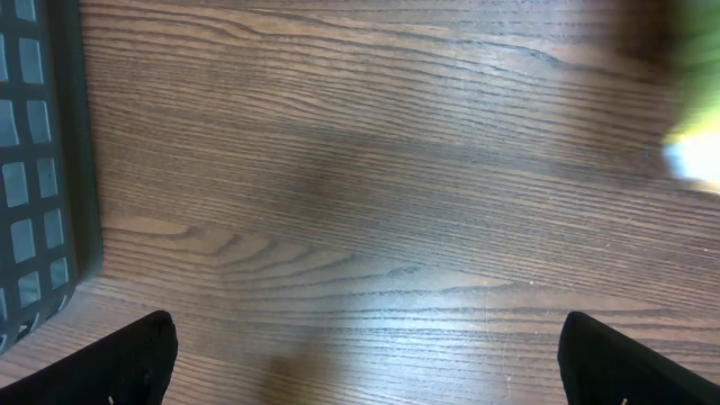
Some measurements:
How far does pixel (336, 181) lie from the point of view of this shot?
(A) 270 millimetres
(B) 985 millimetres
(C) 516 millimetres
=> (A)
Which has the larger depth value, pixel (493, 81) or pixel (583, 323)?
(A) pixel (583, 323)
(B) pixel (493, 81)
=> (B)
What's the distance from my viewpoint to pixel (297, 240)?
(A) 850 millimetres
(B) 493 millimetres
(C) 286 millimetres
=> (C)
